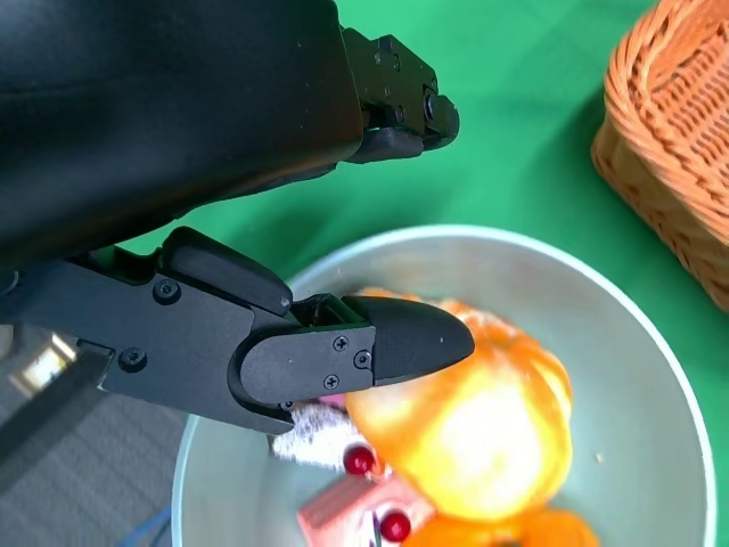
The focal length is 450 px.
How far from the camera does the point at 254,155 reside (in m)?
0.076

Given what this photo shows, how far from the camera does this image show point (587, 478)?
22.9cm

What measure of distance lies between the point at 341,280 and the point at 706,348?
230 mm

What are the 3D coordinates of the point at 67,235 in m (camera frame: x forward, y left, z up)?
(0.064, 0.044, 0.006)

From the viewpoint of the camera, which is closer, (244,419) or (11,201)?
(11,201)

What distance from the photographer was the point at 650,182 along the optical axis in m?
0.230

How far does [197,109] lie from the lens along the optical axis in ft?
0.220

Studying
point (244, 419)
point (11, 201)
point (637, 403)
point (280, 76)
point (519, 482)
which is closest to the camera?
point (11, 201)

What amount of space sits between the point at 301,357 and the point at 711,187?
0.606ft

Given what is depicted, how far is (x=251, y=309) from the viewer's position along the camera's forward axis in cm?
10.3

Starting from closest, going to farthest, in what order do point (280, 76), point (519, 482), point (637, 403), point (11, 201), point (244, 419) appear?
point (11, 201), point (280, 76), point (244, 419), point (519, 482), point (637, 403)

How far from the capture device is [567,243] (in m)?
0.267

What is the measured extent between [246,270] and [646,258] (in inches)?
10.08

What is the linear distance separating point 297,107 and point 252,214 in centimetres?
18.3

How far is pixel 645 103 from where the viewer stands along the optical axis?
18.4cm

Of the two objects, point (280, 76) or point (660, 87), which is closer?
point (280, 76)

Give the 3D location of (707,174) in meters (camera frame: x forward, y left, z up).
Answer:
(0.183, -0.140, 0.042)

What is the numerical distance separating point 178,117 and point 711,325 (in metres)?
0.317

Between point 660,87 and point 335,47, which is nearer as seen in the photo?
point 335,47

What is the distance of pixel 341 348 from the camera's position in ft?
0.353

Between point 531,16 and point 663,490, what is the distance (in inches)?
10.64

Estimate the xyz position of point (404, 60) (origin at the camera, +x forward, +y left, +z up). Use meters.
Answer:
(0.142, -0.011, 0.068)

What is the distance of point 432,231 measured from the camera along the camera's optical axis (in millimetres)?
209
